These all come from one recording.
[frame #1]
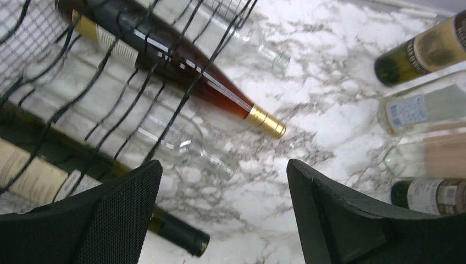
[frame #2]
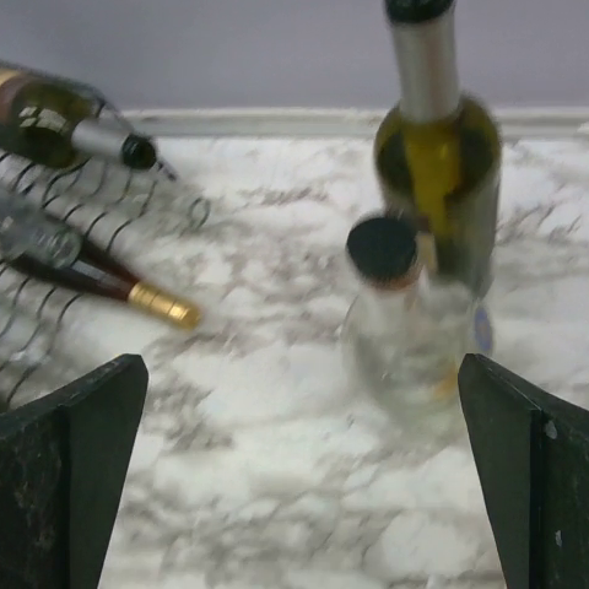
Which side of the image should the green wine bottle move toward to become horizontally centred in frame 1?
left
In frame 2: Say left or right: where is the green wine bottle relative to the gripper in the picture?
left
